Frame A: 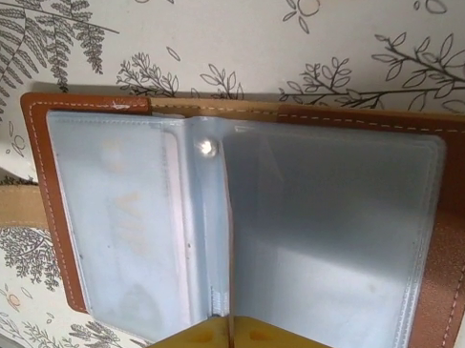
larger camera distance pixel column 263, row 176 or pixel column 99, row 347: Pixel column 99, row 347.
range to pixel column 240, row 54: 4.5 inches.
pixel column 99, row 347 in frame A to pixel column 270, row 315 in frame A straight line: 4.3 inches.
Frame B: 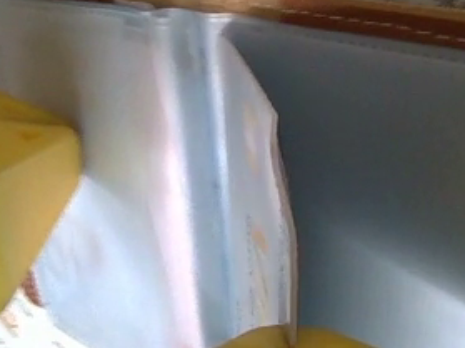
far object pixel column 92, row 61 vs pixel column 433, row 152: Pixel column 92, row 61.
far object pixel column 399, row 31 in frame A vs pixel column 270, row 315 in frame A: Pixel column 270, row 315 in frame A.
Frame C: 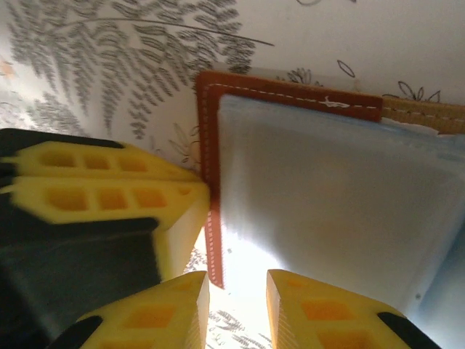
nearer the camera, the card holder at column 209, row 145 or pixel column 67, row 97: The card holder at column 209, row 145.
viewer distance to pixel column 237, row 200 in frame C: 4.2 inches.
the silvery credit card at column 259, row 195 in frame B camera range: 5.1 inches.
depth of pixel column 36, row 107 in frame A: 5.5 inches.
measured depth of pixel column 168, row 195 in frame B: 5.7 inches.
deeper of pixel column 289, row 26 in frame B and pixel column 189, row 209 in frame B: Pixel column 189, row 209 in frame B.
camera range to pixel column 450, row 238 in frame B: 4.2 inches.
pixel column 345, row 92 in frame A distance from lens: 4.2 inches.
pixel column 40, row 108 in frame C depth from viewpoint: 6.8 inches.
